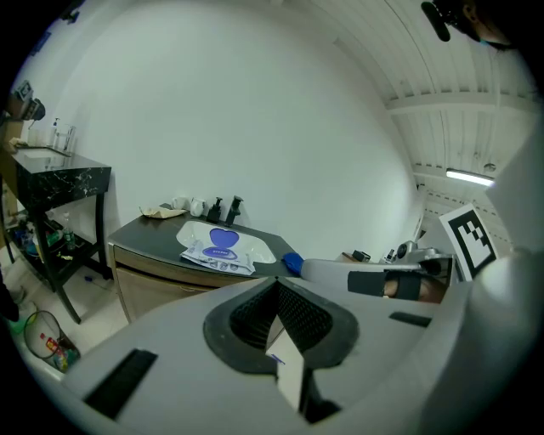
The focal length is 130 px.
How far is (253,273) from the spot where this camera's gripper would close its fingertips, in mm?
336

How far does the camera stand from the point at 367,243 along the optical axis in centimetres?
152.8

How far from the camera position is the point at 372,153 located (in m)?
1.104

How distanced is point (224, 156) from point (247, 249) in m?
0.541

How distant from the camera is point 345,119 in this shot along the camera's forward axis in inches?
34.06

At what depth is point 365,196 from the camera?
4.030 ft

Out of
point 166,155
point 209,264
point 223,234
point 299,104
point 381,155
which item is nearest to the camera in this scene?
point 209,264

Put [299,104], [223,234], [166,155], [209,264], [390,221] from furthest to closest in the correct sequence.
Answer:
1. [390,221]
2. [299,104]
3. [166,155]
4. [223,234]
5. [209,264]

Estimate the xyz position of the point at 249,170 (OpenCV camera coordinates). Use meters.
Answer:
(-0.142, -0.276, 0.735)

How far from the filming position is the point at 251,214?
82.2 centimetres

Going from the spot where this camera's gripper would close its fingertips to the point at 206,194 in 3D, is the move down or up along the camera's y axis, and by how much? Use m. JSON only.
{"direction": "up", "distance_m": 0.177}

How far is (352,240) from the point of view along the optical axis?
134.5cm

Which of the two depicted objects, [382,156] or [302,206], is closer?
[302,206]

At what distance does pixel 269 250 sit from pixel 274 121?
2.535ft

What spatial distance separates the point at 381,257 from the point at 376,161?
182.7cm

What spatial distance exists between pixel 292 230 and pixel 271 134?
0.694 m

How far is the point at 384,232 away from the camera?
66.06 inches

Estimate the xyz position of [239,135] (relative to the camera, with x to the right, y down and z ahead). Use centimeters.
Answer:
(-19.5, -46.4, 65.1)

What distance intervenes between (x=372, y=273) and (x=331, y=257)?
1.417 m

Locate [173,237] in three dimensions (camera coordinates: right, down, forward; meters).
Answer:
(-0.351, 0.075, 0.383)

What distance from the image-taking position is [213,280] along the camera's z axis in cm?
34.2

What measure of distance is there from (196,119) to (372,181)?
1.694 metres

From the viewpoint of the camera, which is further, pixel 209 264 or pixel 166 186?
pixel 166 186

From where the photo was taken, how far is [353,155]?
1.001 metres

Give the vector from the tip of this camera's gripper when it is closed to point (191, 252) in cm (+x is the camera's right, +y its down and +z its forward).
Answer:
(-24.4, 5.2, 21.7)

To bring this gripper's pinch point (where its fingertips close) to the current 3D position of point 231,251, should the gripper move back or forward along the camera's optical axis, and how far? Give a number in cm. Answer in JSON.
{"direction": "forward", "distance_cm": 30.6}

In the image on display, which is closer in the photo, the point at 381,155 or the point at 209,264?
the point at 209,264
